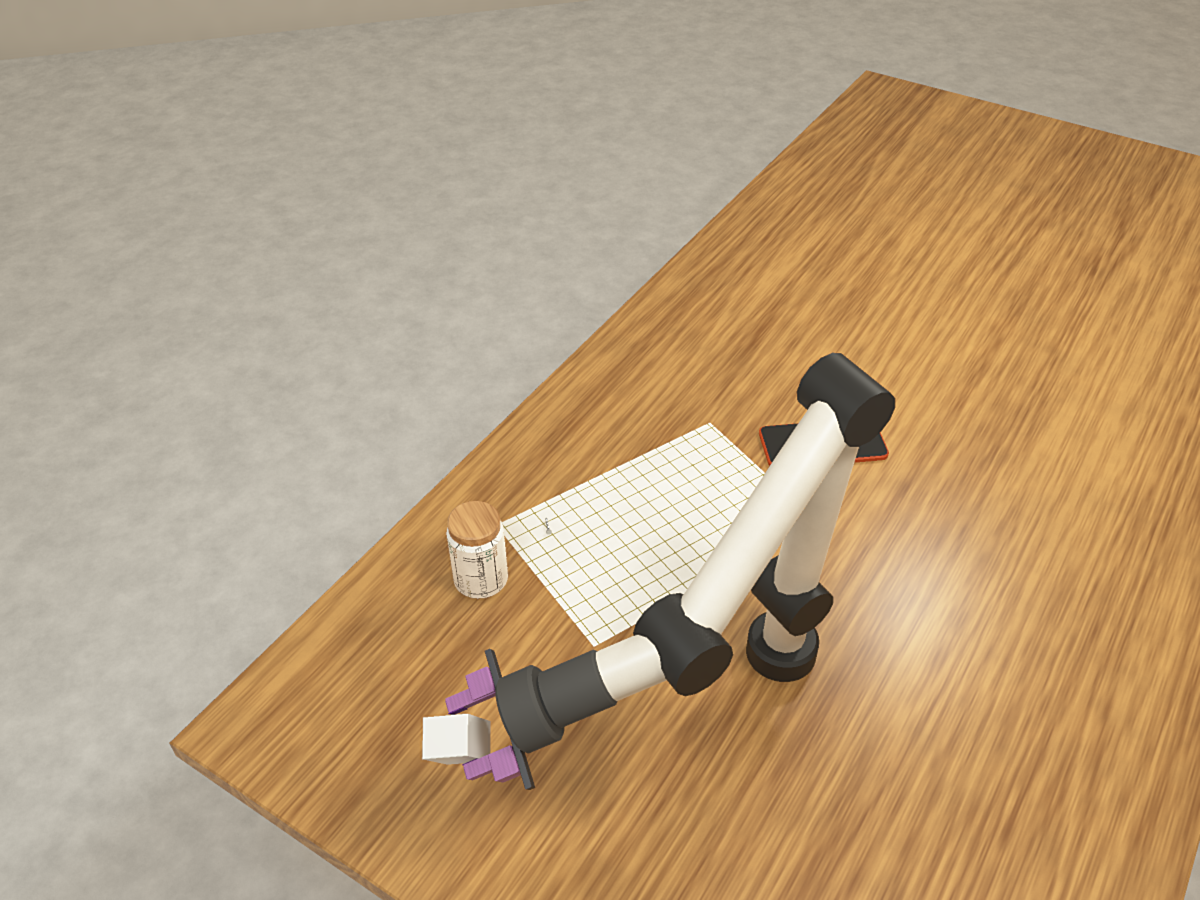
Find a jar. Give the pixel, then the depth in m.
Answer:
(477, 549), 1.214 m

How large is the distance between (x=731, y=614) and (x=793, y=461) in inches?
5.49

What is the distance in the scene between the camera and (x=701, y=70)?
3590 mm

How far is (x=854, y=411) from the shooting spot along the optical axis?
933 mm

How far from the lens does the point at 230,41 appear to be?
3.764m

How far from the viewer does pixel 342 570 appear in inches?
82.63

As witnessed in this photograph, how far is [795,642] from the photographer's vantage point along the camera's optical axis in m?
1.167

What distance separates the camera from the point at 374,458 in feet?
7.594

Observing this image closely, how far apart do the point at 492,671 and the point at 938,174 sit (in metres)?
1.371

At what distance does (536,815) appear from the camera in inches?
42.68

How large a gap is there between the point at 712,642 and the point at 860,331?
85.2 cm

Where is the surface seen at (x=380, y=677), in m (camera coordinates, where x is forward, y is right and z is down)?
(1.200, -0.237, 0.246)

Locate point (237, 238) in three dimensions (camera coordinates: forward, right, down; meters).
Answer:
(2.906, -0.950, -0.554)

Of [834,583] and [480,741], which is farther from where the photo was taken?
[834,583]

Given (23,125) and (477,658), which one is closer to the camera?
(477,658)

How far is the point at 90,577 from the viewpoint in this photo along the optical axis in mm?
2090

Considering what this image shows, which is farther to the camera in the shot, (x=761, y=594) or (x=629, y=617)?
(x=629, y=617)

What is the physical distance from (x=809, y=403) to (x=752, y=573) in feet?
0.529
